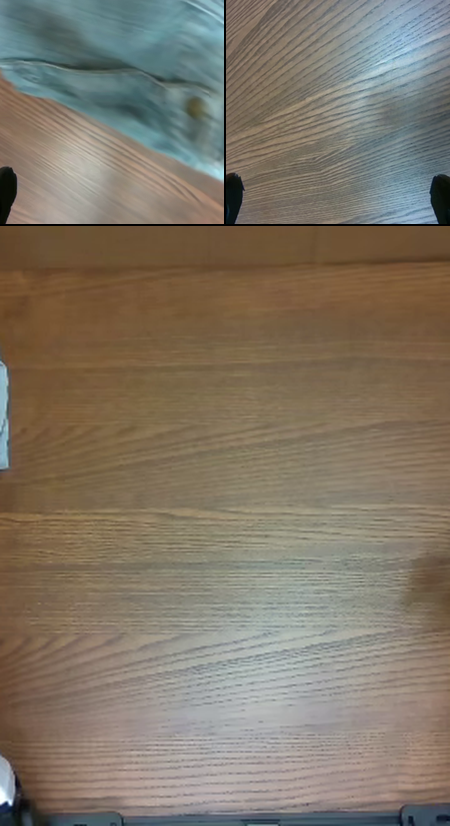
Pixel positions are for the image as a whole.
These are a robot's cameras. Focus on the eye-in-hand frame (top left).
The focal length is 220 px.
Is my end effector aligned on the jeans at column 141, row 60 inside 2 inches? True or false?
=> True
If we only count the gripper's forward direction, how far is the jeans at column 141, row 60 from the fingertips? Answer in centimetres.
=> 13.6
